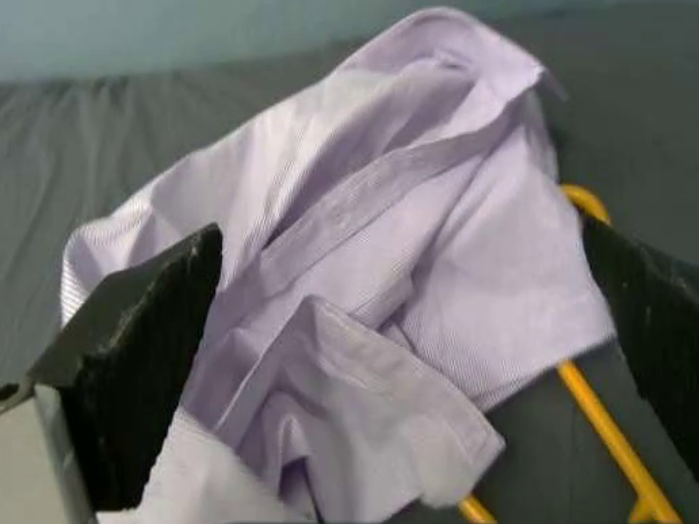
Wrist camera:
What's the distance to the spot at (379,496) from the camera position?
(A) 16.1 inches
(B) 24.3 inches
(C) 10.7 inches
C
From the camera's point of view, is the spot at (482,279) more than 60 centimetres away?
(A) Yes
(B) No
B
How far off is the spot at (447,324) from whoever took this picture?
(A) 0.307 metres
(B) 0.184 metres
A
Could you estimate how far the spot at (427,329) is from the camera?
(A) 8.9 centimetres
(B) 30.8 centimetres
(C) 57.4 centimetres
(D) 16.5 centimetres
B
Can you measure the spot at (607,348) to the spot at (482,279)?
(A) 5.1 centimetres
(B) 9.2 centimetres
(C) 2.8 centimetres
B
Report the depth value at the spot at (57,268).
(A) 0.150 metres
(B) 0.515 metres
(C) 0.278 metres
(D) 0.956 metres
B
